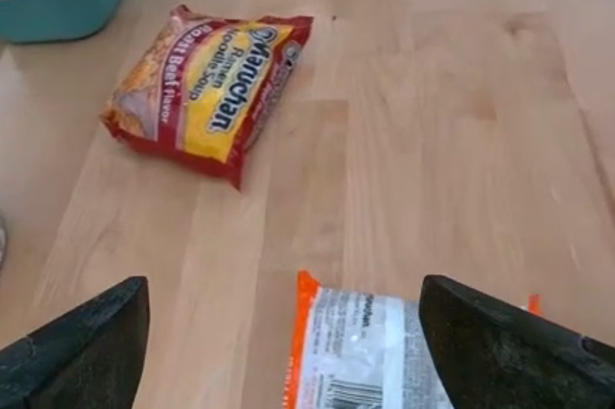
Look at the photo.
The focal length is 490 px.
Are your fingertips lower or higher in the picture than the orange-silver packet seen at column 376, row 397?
higher
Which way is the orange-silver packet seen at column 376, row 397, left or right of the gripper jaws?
right
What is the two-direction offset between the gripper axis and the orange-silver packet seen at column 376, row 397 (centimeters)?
right: 4.4 cm, then down: 8.1 cm
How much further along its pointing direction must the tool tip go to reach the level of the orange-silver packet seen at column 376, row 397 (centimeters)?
6.6 cm
